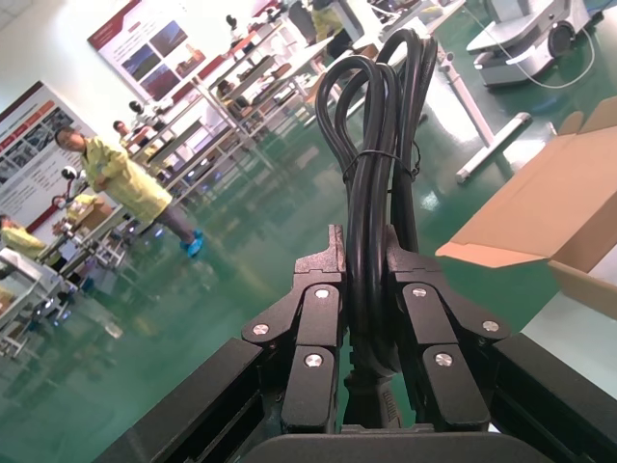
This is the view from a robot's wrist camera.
1. what depth is point x=487, y=191 at
Tell me briefly.
1.70 m, roughly.
2. Less than 4 m from the camera: is that where point x=173, y=158 is?
no
3. Let me know the depth of point x=466, y=250. Tell me briefly.
Estimated at 0.51 m.
4. closer one? point x=554, y=337 / point x=456, y=43
Answer in a sentence.
The nearer one is point x=554, y=337.
